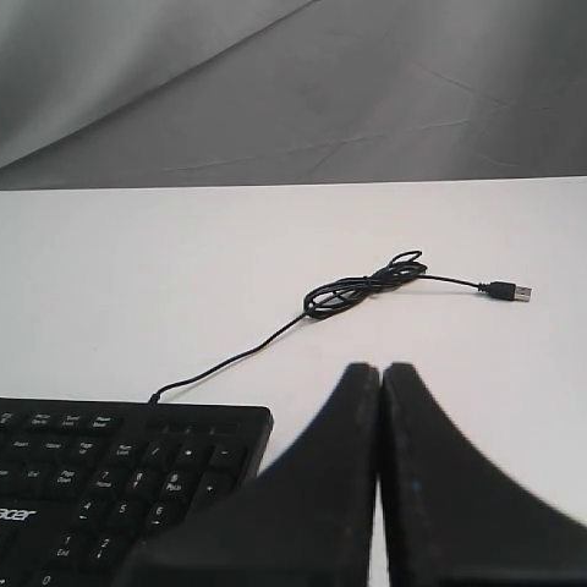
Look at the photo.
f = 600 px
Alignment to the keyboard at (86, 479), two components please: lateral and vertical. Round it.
15 centimeters left, then 14 centimeters down
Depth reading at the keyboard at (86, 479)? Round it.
about 32 centimeters
